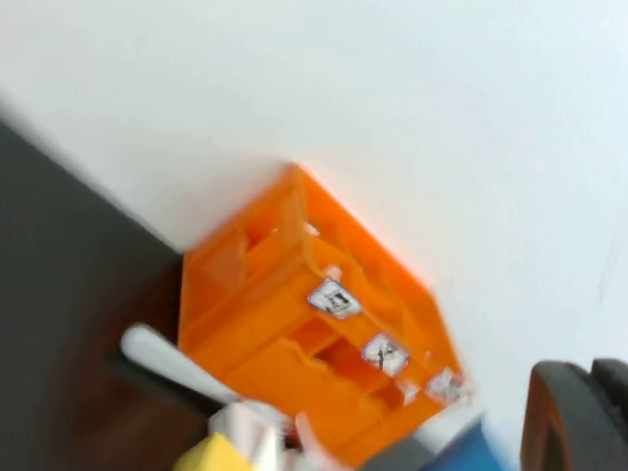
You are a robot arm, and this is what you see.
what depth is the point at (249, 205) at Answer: 58.8 cm
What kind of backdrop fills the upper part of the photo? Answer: A plain, pale white background fills the upper part.
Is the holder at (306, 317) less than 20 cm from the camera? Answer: No
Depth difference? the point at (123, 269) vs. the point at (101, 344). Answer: 7.5 cm
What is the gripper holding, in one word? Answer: Nothing
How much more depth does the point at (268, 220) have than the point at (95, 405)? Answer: 11.3 cm
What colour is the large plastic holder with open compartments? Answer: Bright orange
